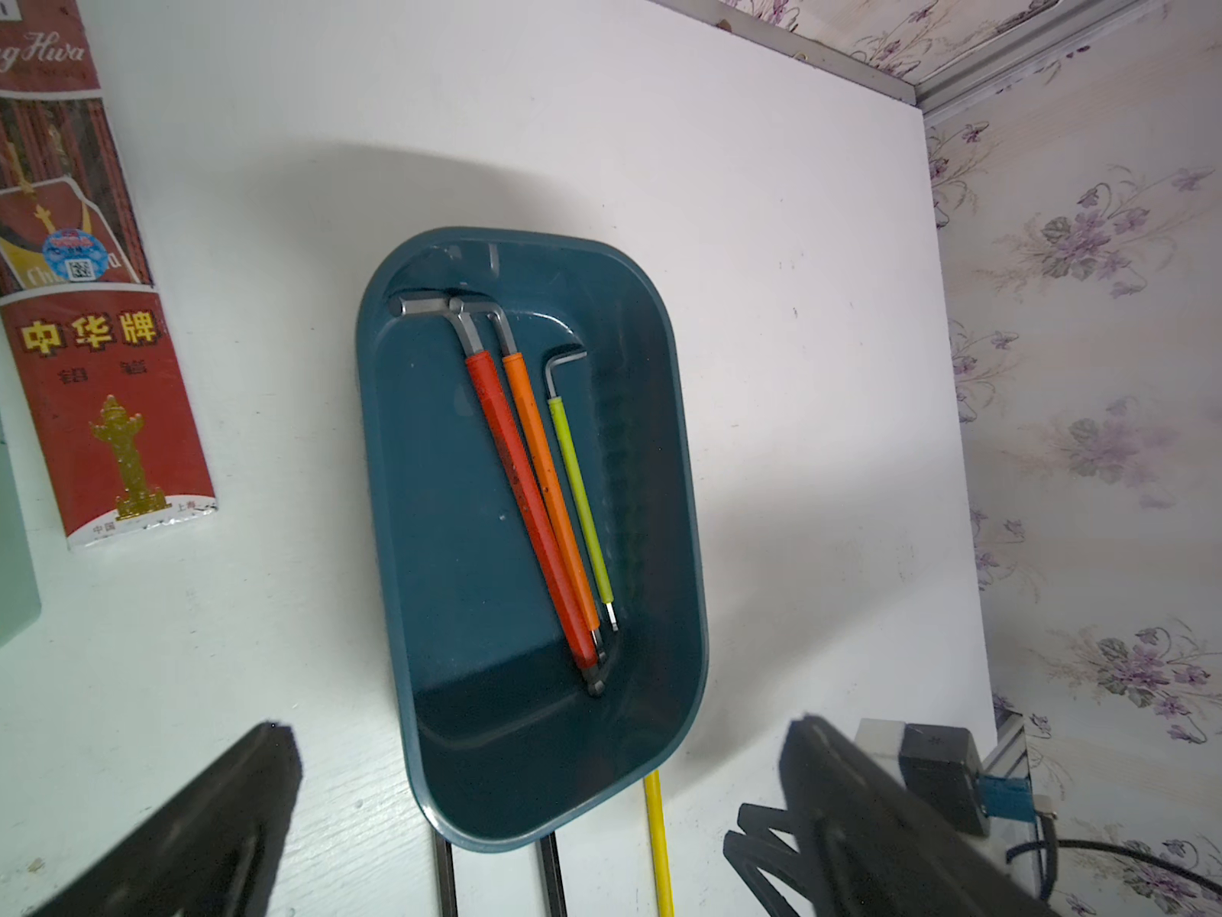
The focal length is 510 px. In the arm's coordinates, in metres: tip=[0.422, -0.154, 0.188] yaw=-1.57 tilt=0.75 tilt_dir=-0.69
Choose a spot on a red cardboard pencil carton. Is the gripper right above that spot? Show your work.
Red cardboard pencil carton: at (4, 52)
Spot straight below the gripper: (384, 619)
Offset right in the image ≈ -0.128 m
Offset up in the image ≈ 0.192 m
Image right, in the arm's axes = (cos(yaw), sin(yaw)) = (cos(-1.57), sin(-1.57)) = (0.001, -1.000)
Image up, in the arm's axes = (-sin(yaw), cos(yaw)) = (1.000, 0.001)
Move = offset right * image right + offset up * image up = -0.128 * (0.001, -1.000) + 0.192 * (1.000, 0.001) = (0.192, 0.128) m
New position = tip + move = (0.422, -0.154) + (0.192, 0.128) = (0.614, -0.026) m
Distance to move = sqrt(0.192^2 + 0.128^2) = 0.231 m
Lined up (within 0.02 m)? 0.231 >= 0.02, so no
